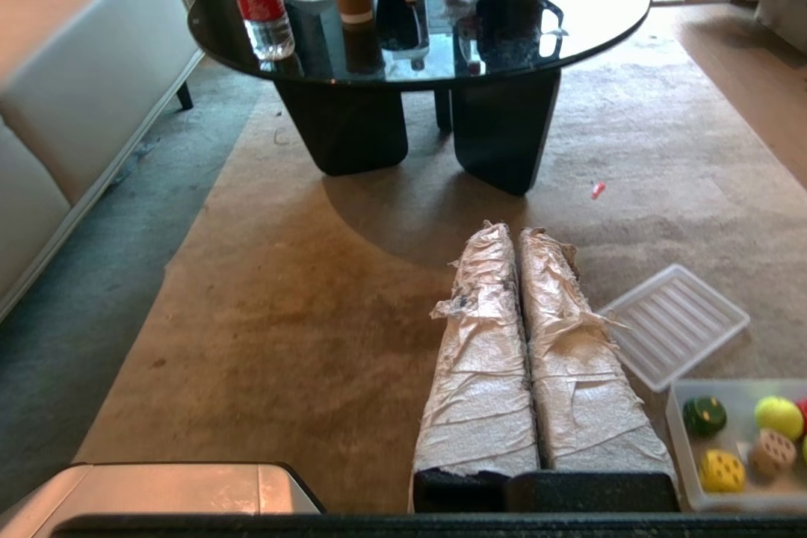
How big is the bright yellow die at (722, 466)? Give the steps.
Actual span ≈ 6.1 cm
Opposite edges: (722, 450), (722, 493)
Span in the image = 493 - 450 = 43 px
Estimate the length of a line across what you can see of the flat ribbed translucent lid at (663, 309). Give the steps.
Actual span ≈ 20.1 cm
Opposite edges: (642, 282), (702, 360)
Span in the image = sqrt((702 - 642)^2 + (360 - 282)^2) = 98 px
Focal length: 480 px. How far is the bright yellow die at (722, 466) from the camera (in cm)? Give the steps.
Distance = focal length * actual span / span in the image = 480 * 6.1 / 43 = 68.1 cm
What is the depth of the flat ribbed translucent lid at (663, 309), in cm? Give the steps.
Distance = focal length * actual span / span in the image = 480 * 20.1 / 98 = 98.4 cm
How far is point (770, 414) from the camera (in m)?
0.770
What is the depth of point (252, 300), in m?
1.035
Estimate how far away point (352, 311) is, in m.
1.005
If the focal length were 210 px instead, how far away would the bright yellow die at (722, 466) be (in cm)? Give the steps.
Distance = focal length * actual span / span in the image = 210 * 6.1 / 43 = 29.8 cm
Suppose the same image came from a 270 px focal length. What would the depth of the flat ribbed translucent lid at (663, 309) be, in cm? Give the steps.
Distance = focal length * actual span / span in the image = 270 * 20.1 / 98 = 55.4 cm
